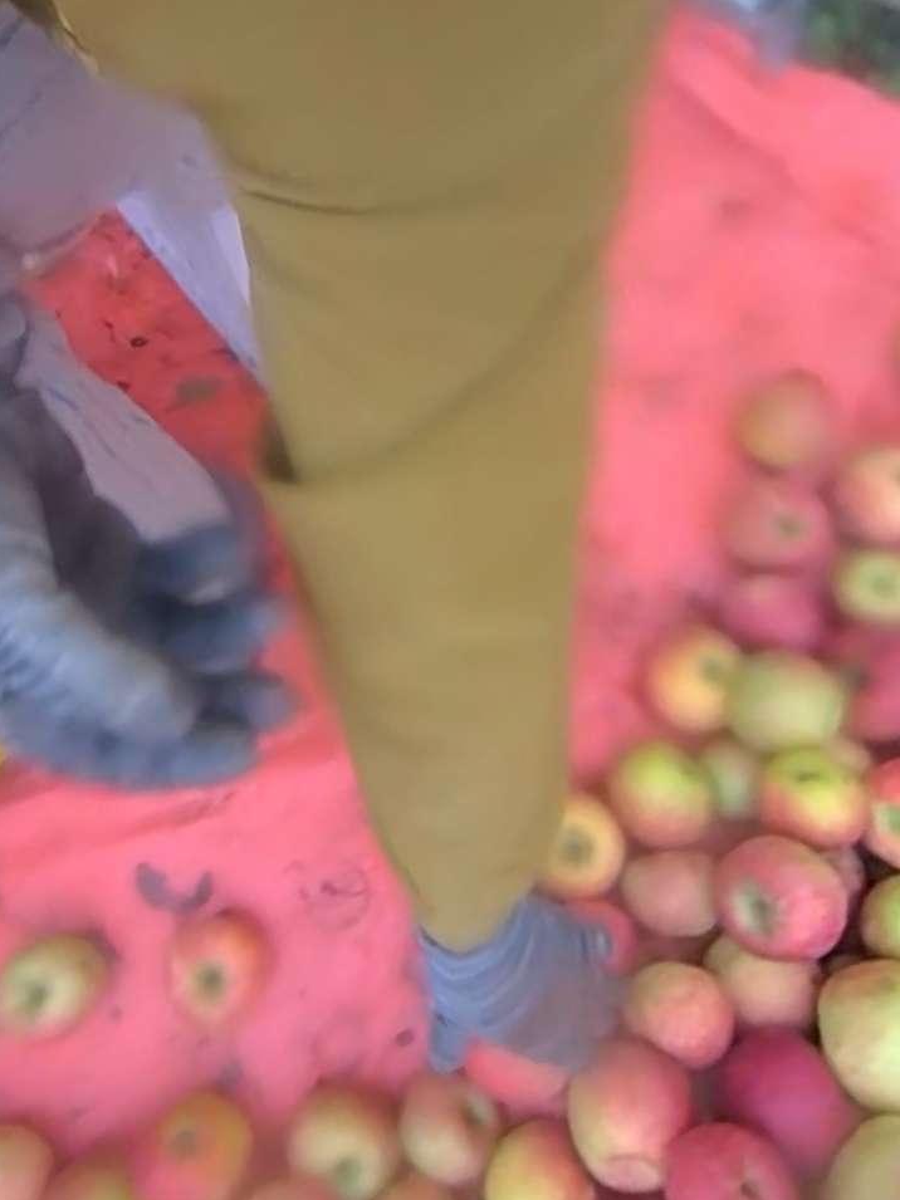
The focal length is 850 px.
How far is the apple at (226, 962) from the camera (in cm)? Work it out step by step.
Edge pixels: (220, 911), (220, 1026)
Actual span ≈ 7.9 cm
Span in pixels = 1026 - 911 = 115 px
Depth = focal length * actual span / span in pixels = 850 * 7.9 / 115 = 58.4 cm
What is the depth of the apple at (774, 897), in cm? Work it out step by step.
Edge pixels: (715, 897), (849, 897)
Actual span ≈ 8.4 cm
Span in pixels = 849 - 715 = 134 px
Depth = focal length * actual span / span in pixels = 850 * 8.4 / 134 = 53.3 cm
